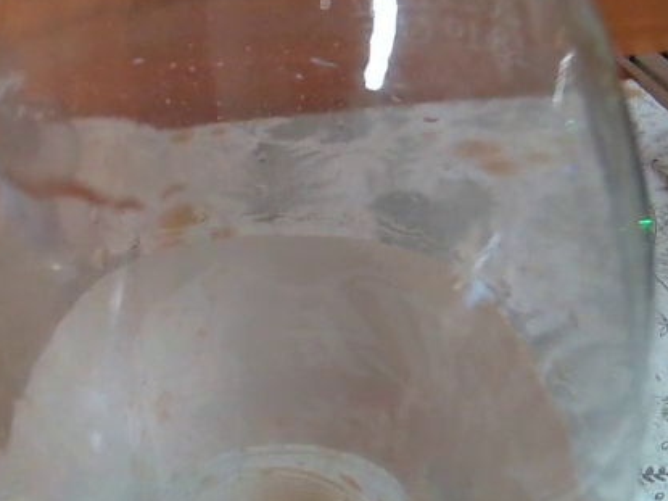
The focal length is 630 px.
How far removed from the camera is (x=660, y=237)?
1.236 ft

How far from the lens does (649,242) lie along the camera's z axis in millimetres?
373

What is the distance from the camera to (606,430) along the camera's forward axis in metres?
0.252

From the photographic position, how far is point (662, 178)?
438mm

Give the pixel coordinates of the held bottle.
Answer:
[284,303]

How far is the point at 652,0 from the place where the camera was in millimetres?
633

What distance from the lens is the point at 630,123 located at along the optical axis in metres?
0.502

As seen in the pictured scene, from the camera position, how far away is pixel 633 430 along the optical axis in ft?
0.840
